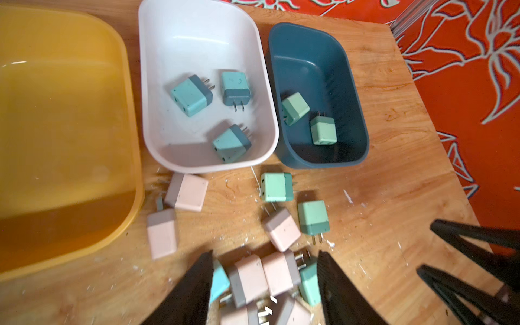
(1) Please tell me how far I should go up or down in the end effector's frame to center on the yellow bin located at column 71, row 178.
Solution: down by 3.1 cm
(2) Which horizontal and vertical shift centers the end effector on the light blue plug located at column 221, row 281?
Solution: left by 4.7 cm, down by 12.3 cm
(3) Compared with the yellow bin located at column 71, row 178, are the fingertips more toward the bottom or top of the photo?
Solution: bottom
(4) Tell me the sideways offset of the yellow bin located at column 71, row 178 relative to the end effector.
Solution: left by 22.8 cm
